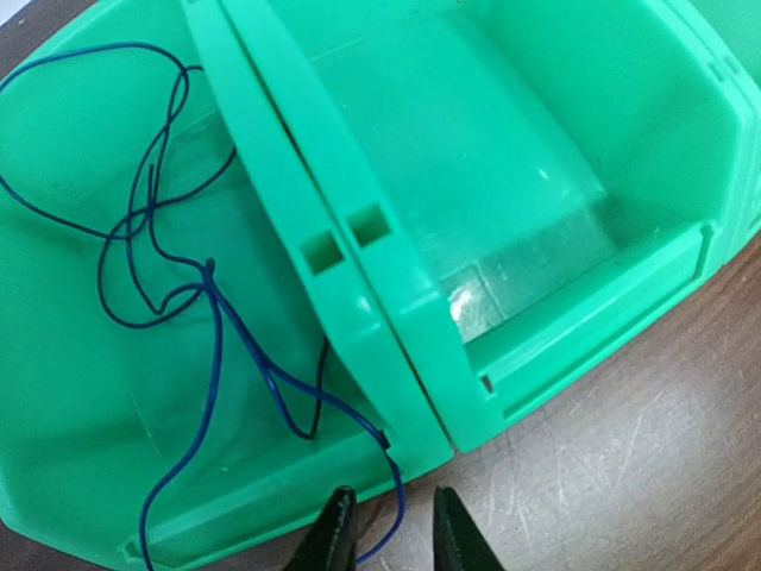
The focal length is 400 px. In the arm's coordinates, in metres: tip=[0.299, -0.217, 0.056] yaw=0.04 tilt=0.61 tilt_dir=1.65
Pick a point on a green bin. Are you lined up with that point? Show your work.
Green bin: pixel (357, 296)
Spot straight below the gripper: (396, 487)
Offset right in the image ≈ -0.006 m
Offset up in the image ≈ 0.047 m
Image right, in the arm's axes = (cos(yaw), sin(yaw)) = (cos(0.04), sin(0.04)) = (0.999, 0.040)
Image up, in the arm's axes = (-sin(yaw), cos(yaw)) = (-0.040, 0.999)
Move = offset right * image right + offset up * image up = -0.006 * (0.999, 0.040) + 0.047 * (-0.040, 0.999) = (-0.008, 0.047) m
New position = tip + move = (0.299, -0.217) + (-0.008, 0.047) = (0.291, -0.170) m
Length of the move = sqrt((-0.008)^2 + 0.047^2) = 0.048 m
Lined up (within 0.02 m)? 0.048 >= 0.02, so no
